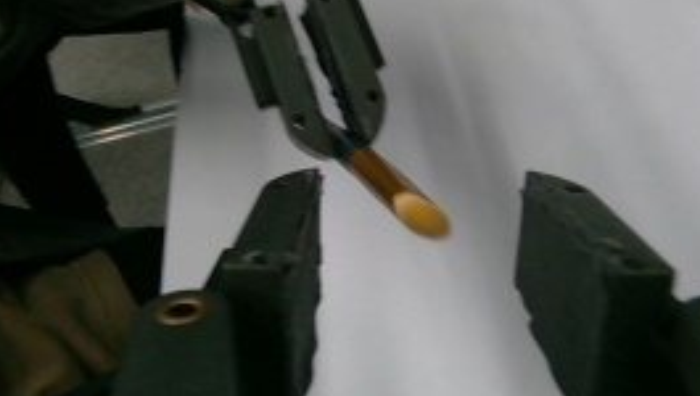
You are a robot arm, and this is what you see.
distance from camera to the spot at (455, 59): 28 centimetres.
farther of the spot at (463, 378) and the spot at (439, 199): The spot at (439, 199).
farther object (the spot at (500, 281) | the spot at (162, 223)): The spot at (162, 223).
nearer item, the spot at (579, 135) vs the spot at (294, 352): The spot at (294, 352).
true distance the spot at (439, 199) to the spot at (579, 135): 7 centimetres.
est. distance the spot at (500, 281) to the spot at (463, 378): 4 centimetres.
